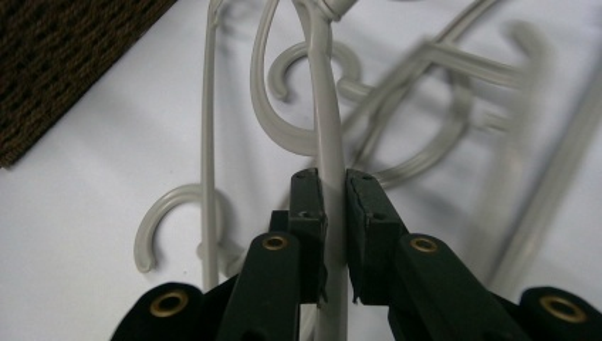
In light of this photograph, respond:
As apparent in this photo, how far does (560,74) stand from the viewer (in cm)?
18.0

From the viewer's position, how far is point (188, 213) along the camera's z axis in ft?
0.671

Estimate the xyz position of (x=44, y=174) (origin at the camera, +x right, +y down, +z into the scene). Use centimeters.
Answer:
(-21.2, 0.3, 25.4)

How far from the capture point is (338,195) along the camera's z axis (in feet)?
0.309

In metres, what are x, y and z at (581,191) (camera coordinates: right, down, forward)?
(0.141, 0.010, 0.153)

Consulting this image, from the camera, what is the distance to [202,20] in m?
0.281

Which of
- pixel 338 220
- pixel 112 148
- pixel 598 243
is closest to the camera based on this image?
pixel 338 220

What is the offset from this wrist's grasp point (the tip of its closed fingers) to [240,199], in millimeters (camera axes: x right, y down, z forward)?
(-47, 12, 86)

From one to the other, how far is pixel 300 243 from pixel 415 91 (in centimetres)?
16.0

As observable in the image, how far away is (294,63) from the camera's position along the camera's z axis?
232mm

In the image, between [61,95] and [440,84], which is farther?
[61,95]

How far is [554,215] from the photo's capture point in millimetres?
152

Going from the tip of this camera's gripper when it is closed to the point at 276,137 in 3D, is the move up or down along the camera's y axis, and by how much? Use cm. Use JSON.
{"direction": "up", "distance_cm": 2.9}

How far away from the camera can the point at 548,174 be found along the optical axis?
160mm

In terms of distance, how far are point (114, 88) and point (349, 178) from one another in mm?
264

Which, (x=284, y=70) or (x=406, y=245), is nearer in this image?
(x=406, y=245)

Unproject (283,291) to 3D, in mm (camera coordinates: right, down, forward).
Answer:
(-3, 22, 55)

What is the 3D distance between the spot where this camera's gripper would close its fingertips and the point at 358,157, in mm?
80

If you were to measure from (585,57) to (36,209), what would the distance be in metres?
0.391

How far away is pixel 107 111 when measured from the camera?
26.4cm

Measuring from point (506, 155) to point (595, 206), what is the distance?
1.74 inches

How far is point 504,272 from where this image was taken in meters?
0.146

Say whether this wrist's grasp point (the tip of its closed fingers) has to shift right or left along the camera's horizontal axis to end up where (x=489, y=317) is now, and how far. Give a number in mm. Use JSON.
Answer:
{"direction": "right", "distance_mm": 21}

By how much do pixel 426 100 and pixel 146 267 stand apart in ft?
0.678

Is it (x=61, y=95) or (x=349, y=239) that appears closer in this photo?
(x=349, y=239)

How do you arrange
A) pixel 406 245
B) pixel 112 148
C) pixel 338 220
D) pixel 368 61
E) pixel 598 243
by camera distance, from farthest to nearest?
pixel 112 148 > pixel 368 61 > pixel 598 243 > pixel 338 220 > pixel 406 245

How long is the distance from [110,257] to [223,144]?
0.108m
